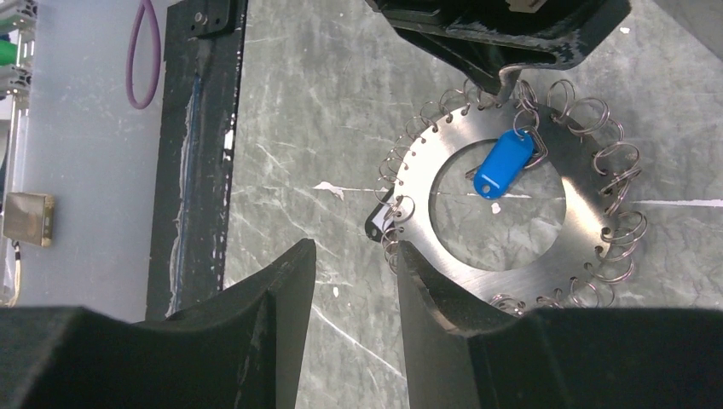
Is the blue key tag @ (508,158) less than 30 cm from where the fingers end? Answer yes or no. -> Yes
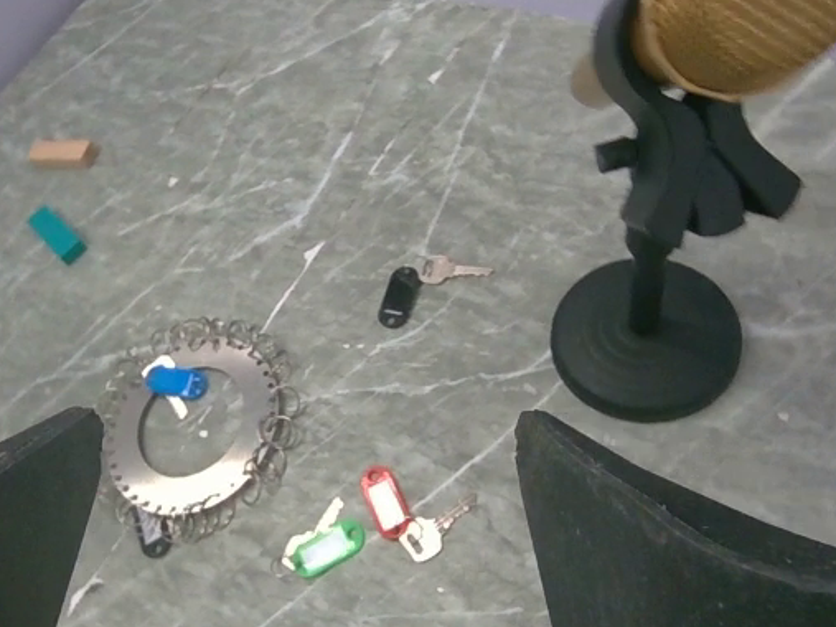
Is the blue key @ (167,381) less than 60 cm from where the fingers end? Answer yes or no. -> Yes
